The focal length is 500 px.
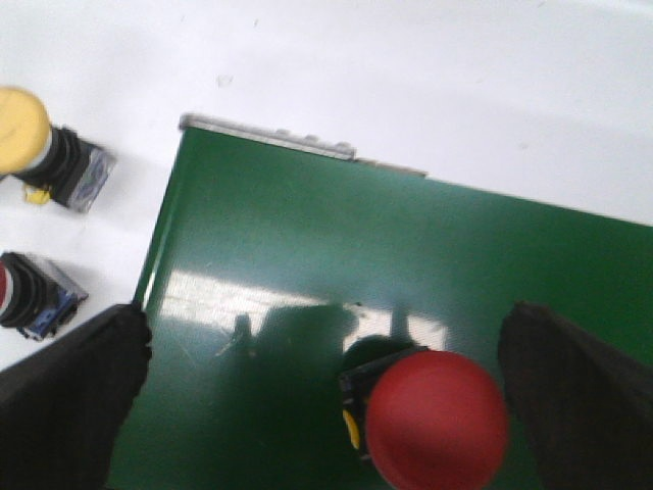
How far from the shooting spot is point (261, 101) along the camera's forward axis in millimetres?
298

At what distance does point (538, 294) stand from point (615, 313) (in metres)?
0.03

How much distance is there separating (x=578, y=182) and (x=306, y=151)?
170 mm

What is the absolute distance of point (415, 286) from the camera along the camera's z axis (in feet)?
0.69

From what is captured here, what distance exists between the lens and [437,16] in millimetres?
309

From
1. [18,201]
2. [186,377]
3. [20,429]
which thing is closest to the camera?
[20,429]

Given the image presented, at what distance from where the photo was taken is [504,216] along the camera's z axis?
0.22 meters

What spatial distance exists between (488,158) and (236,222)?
15.9 cm

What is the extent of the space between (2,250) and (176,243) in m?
0.13

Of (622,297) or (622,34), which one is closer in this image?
(622,297)

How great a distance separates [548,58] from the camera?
1.001 ft

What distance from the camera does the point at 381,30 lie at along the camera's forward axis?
0.31m

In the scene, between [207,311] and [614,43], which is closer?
[207,311]

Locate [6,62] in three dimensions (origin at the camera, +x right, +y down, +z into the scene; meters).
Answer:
(-0.190, -0.094, 0.298)

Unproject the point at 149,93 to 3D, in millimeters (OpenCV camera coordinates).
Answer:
(-105, -76, 297)

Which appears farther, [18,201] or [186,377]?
[18,201]

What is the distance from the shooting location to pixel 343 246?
21.4cm

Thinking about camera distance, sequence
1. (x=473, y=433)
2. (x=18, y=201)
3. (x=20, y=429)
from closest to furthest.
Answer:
1. (x=20, y=429)
2. (x=473, y=433)
3. (x=18, y=201)

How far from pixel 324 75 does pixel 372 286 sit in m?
0.15

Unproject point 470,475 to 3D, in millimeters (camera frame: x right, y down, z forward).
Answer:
(37, 65, 130)

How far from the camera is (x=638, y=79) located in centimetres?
30.3

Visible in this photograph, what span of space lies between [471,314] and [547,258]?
40 millimetres

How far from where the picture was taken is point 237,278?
0.21m
